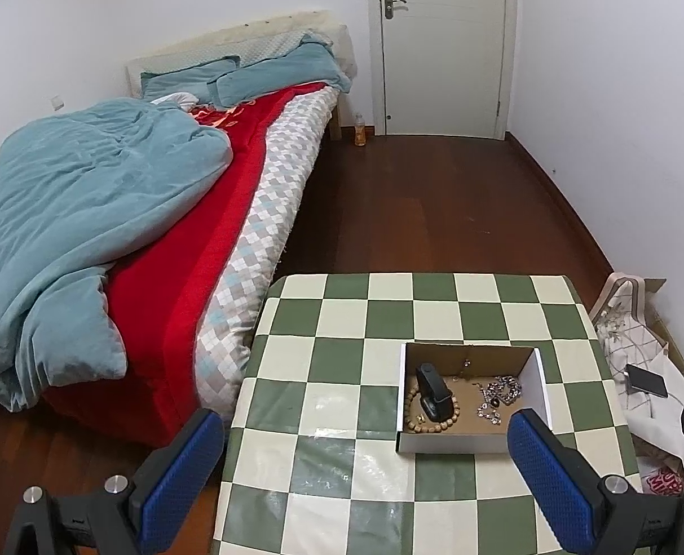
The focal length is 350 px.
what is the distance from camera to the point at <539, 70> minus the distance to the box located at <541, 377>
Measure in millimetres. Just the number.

1128

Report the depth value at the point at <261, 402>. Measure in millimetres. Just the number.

450

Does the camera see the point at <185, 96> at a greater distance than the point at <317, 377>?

yes

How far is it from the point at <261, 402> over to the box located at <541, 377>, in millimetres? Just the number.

371

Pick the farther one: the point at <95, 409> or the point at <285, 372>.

point at <95, 409>

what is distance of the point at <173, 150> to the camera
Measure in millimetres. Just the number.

780

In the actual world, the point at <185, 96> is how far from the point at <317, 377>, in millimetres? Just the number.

1908

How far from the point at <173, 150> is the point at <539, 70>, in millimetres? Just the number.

1900

